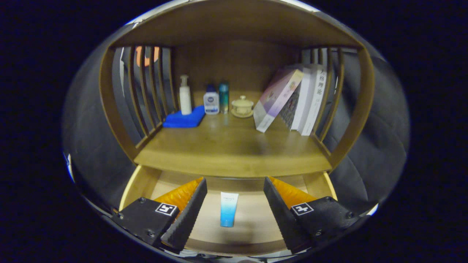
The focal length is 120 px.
From this photo, how wide is the lidded cup?
Answer:
Around 3.0 inches.
Depth reading at the black-and-white square marker?
Answer:
Around 2.2 inches.
Say the depth of the blue-and-white tube.
Answer:
Around 9.1 inches.
Tell me how far into the scene the wooden worktop sits, measured from the camera.
Answer:
Around 11.8 inches.
